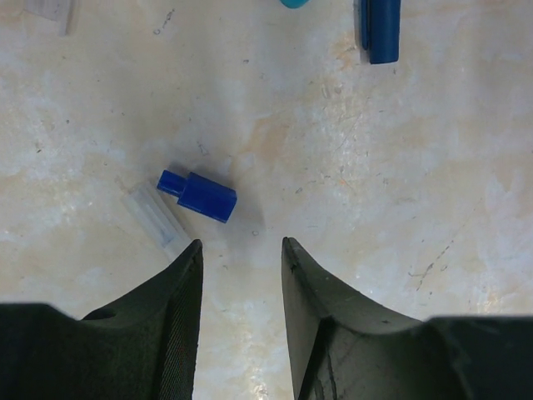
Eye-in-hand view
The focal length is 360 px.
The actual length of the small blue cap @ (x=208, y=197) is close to 3.3 cm.
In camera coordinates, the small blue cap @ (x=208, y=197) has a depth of 15.2 cm.
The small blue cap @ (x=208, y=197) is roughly 1.4 cm across.
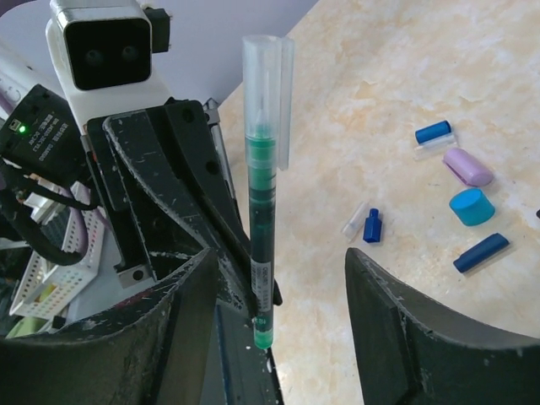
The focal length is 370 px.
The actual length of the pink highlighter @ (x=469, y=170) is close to 4.2 cm.
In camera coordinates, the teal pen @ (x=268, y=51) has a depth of 10.7 cm.
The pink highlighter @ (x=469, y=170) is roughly 2.2 cm across.
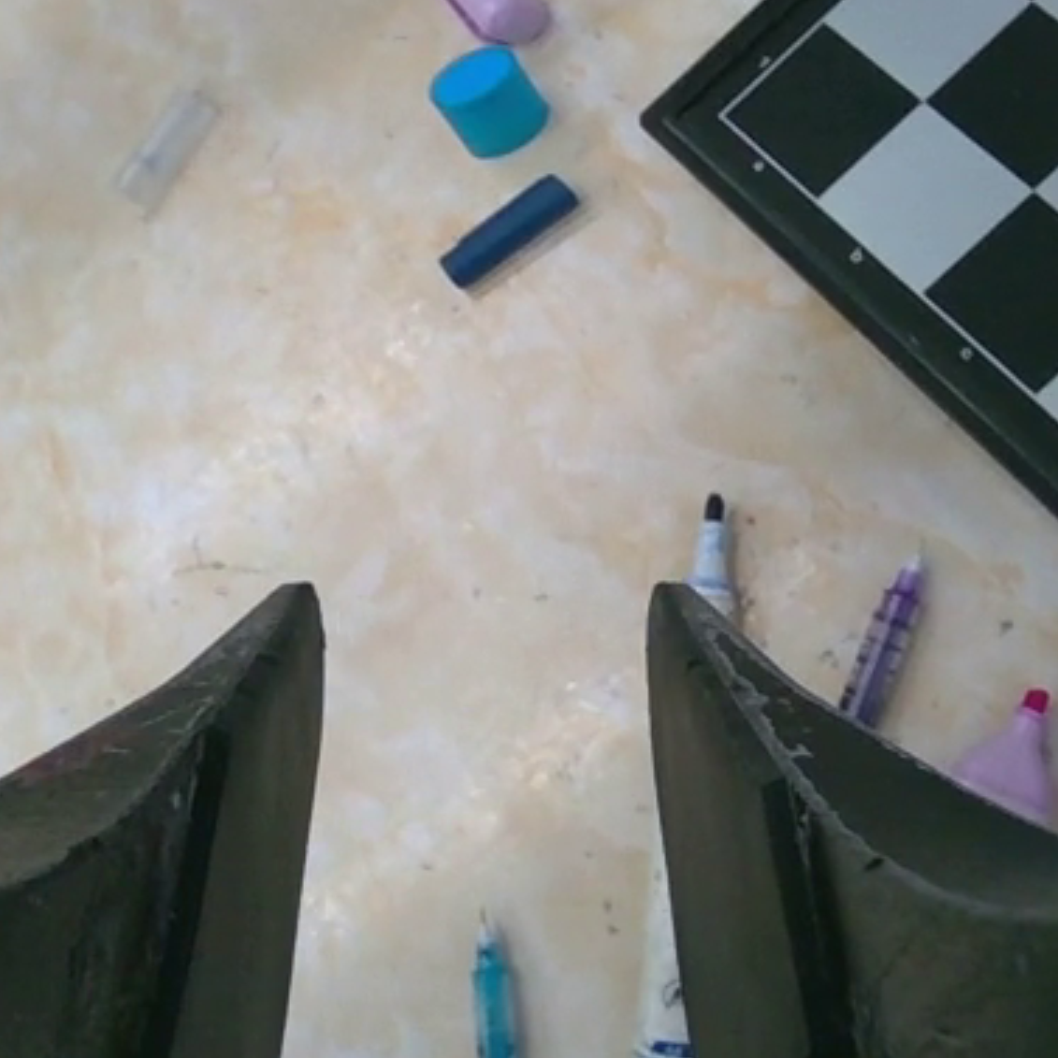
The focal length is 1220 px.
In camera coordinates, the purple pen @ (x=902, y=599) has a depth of 28.6 cm.
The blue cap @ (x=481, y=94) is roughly 2.5 cm across.
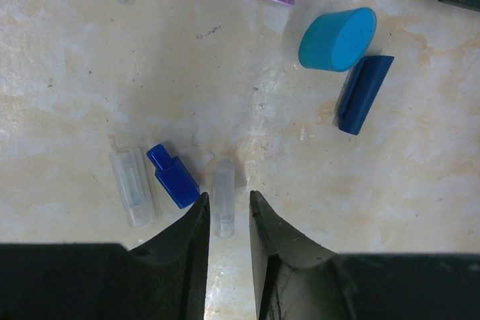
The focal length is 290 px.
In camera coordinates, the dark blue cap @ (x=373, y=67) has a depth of 14.0 cm.
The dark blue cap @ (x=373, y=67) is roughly 1.4 cm across.
